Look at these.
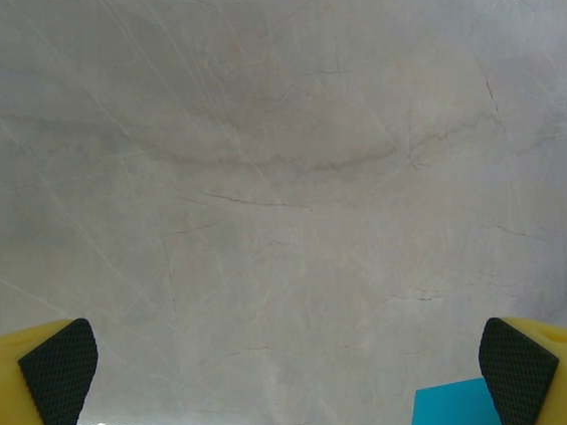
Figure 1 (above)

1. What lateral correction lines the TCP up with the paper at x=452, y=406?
right: 8.8 centimeters
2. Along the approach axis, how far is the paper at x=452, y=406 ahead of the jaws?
6.6 centimeters
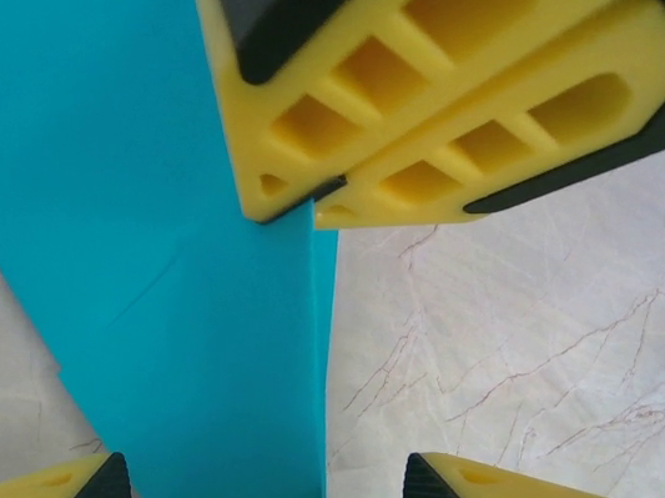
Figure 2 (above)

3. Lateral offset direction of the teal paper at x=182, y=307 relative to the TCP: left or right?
left
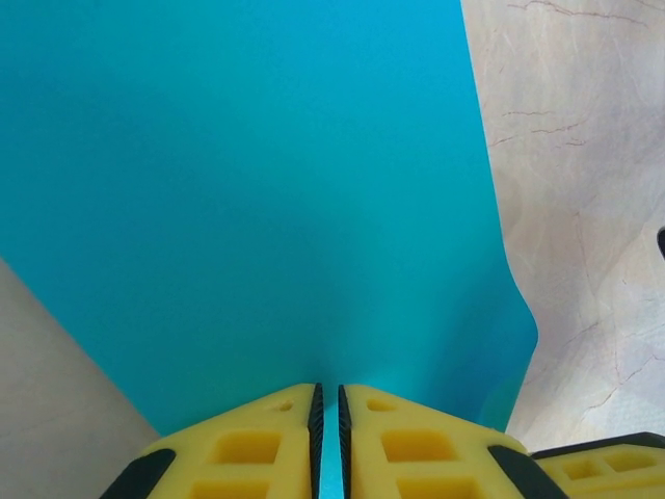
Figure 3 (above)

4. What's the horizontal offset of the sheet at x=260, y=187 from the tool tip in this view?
left: 1.3 centimeters
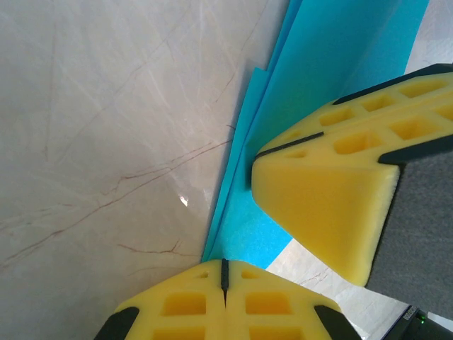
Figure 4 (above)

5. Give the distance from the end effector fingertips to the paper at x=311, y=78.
7.2 centimeters
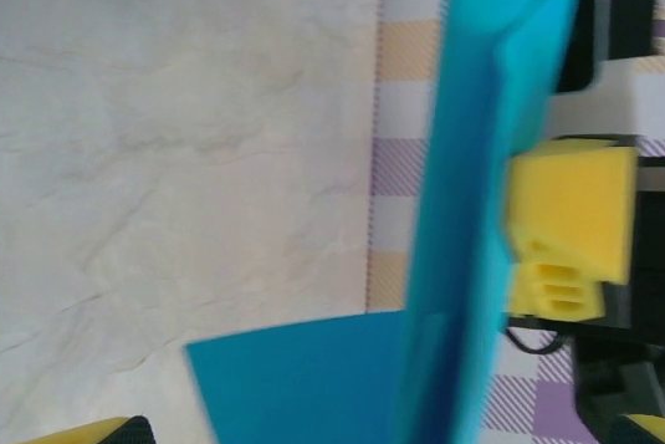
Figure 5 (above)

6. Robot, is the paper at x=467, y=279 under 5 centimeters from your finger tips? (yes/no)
yes
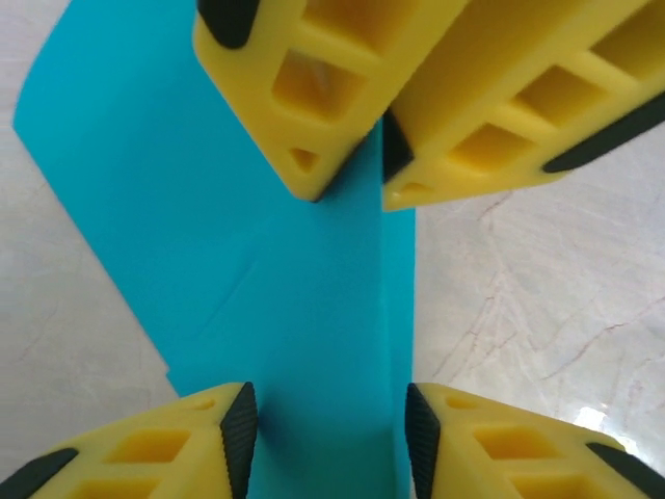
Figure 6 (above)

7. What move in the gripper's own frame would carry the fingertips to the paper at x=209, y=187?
left: 3.5 centimeters, up: 3.7 centimeters, forward: 4.7 centimeters
